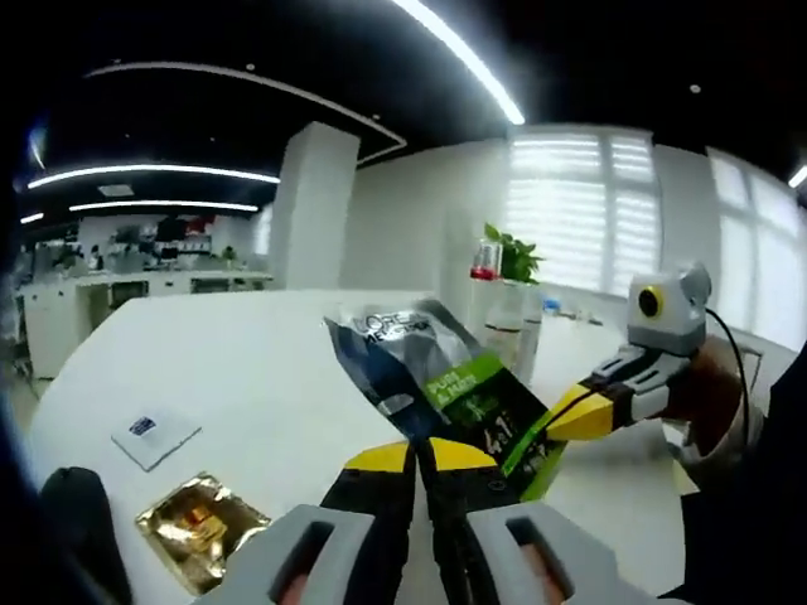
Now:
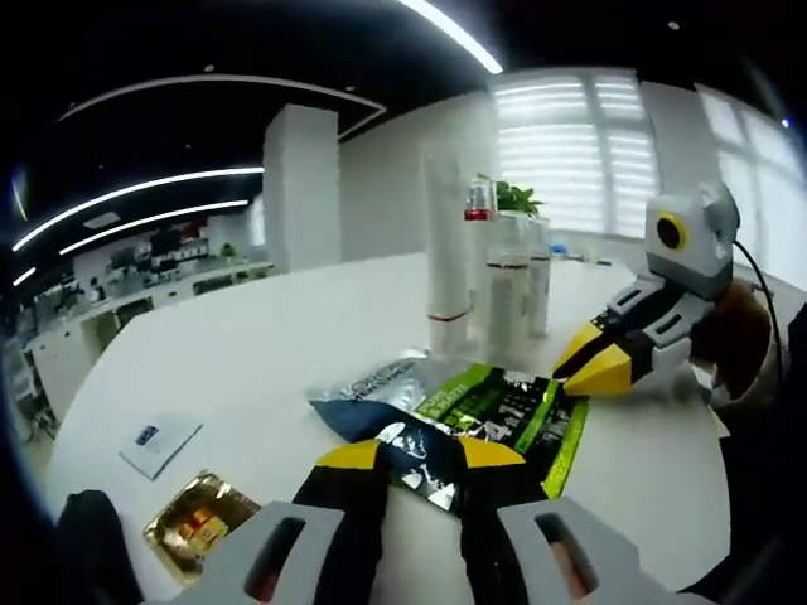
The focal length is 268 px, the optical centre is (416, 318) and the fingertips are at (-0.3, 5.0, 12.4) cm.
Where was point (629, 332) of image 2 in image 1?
[611, 384]
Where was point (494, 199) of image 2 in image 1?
[499, 260]
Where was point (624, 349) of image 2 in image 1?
[606, 396]
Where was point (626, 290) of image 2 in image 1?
[609, 360]
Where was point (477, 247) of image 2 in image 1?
[477, 304]
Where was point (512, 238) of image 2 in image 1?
[509, 304]
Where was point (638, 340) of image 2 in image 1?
[619, 389]
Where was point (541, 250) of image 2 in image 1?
[534, 314]
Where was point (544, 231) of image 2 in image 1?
[539, 296]
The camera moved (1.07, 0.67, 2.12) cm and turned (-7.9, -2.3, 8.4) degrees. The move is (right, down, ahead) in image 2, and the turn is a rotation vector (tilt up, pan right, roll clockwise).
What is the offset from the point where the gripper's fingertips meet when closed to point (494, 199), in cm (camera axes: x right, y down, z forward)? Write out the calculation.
Match in image 1: (499, 260)
Lens distortion: small
With the camera's turn undone = (499, 260) rotated by (7.9, 2.3, -8.4) degrees = (502, 206)
Shift in x = 502 - 494 = 8 px, too small to triangulate
Depth by eye ≈ 26.8 cm
Right of the camera ≈ 8.8 cm
Down from the camera ≈ -13.3 cm
From the fingertips = (right, down, depth) - fingertips = (8.8, -13.3, 26.8) - (-0.3, 5.0, 12.4) = (9.1, -18.3, 14.4) cm
If I closed now, would that point be between the fingertips? no
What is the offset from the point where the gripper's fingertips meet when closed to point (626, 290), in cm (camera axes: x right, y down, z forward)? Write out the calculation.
Match in image 1: (609, 360)
Lens distortion: too large to triangulate
Depth by eye ≈ 17.3 cm
Right of the camera ≈ 17.7 cm
Down from the camera ≈ -2.4 cm
From the fingertips = (right, down, depth) - fingertips = (17.7, -2.4, 17.3) - (-0.3, 5.0, 12.4) = (18.0, -7.4, 4.9) cm
If I closed now, would that point be between the fingertips? no
